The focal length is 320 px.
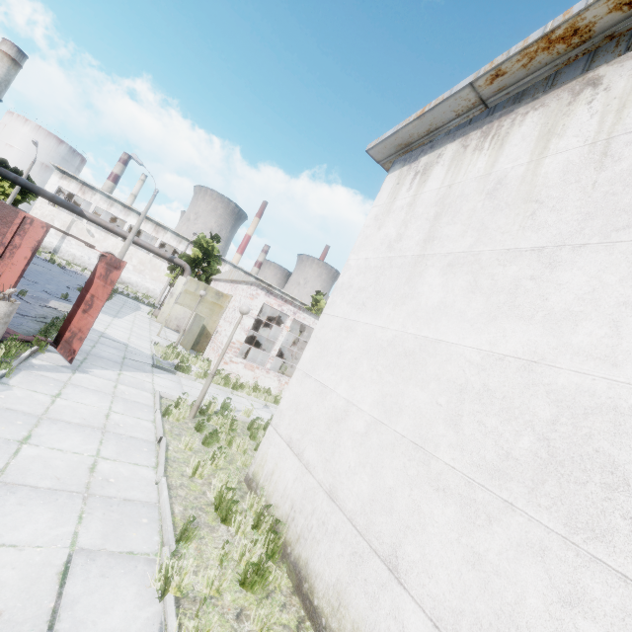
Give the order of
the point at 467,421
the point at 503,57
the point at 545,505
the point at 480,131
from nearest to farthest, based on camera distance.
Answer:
the point at 545,505
the point at 467,421
the point at 503,57
the point at 480,131

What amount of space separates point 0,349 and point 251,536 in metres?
6.81

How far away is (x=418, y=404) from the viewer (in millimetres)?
4090

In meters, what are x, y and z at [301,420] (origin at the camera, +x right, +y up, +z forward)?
(-0.27, -1.97, 5.98)

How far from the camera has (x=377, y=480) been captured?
408cm

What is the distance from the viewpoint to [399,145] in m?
7.05

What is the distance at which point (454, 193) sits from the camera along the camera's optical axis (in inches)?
208

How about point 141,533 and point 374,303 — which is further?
point 374,303

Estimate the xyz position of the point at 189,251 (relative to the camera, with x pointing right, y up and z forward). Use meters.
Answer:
(-18.33, 9.35, 45.66)

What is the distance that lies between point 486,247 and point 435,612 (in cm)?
413

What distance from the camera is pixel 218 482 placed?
559 centimetres

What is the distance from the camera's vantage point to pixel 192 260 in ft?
98.1

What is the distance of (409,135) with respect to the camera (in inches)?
264

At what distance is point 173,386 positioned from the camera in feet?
35.1

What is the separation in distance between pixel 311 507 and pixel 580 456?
3592mm

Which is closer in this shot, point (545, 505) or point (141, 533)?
point (545, 505)

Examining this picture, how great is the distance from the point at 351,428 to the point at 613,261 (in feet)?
12.2

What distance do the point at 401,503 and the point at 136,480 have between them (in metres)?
4.18

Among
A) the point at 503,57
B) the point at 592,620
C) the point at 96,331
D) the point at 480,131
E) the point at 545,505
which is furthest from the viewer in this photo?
the point at 96,331

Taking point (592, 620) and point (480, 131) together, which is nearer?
point (592, 620)

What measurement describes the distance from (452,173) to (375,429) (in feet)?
14.9

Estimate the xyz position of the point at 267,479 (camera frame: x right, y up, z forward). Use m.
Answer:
(-0.93, -3.12, 6.04)

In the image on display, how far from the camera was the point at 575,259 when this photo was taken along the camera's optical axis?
3.33m
